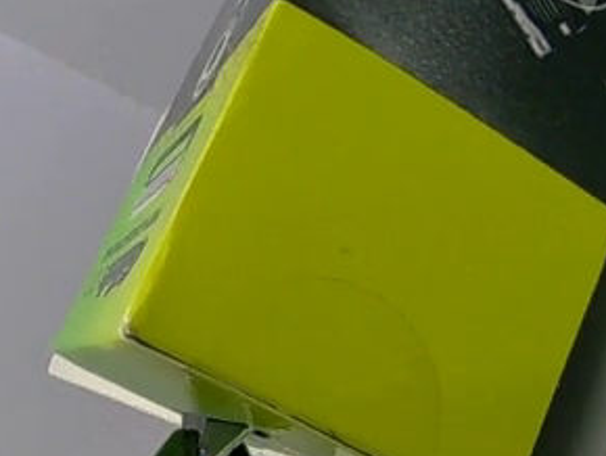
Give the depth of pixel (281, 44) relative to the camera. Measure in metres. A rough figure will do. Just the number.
0.12
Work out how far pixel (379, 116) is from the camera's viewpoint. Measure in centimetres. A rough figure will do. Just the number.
12
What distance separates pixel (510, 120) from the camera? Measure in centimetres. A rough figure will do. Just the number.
12
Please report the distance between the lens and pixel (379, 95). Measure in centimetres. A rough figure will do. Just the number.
12
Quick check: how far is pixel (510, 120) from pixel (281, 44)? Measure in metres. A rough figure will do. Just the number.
0.03
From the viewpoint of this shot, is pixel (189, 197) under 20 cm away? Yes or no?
Yes
